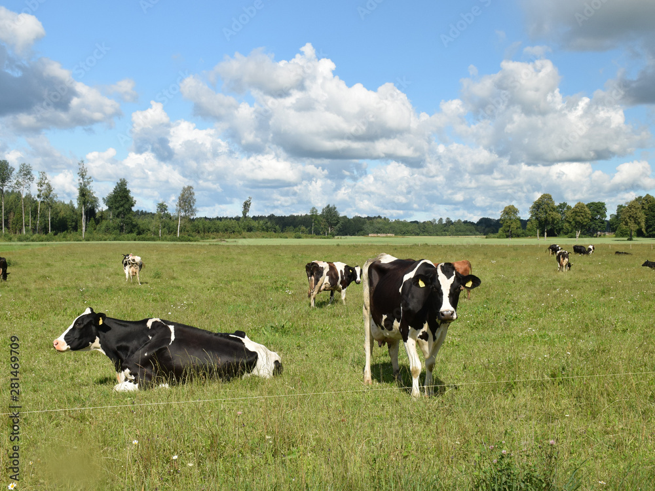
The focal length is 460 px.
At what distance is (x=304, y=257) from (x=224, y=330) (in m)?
27.7

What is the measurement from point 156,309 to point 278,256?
91.0ft

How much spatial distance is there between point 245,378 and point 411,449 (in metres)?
3.58

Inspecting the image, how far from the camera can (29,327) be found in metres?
11.8

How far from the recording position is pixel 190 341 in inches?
302

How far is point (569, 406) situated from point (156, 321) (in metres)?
6.54

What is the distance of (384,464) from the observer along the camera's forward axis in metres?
4.06

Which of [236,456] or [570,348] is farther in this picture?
[570,348]

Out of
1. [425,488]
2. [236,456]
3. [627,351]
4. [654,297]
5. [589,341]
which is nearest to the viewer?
[425,488]

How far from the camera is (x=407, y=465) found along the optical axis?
164 inches

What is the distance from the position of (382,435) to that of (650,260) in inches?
1617

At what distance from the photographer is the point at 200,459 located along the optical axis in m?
4.48

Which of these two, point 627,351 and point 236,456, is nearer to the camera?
point 236,456

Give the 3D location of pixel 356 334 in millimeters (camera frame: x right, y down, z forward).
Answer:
(722, 2198, 11383)

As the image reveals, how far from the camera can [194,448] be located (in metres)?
4.62

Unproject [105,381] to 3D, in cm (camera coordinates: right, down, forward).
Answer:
(-382, 235, 790)

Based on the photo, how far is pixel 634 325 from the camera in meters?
11.4

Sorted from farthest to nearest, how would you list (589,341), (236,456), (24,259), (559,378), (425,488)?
(24,259) → (589,341) → (559,378) → (236,456) → (425,488)

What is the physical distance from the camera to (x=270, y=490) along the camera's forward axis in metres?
3.78

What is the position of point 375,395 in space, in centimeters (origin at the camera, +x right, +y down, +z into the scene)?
(71, 221, 677)

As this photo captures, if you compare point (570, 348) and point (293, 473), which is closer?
point (293, 473)

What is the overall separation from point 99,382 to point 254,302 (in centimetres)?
816

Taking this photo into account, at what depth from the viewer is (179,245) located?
74125mm
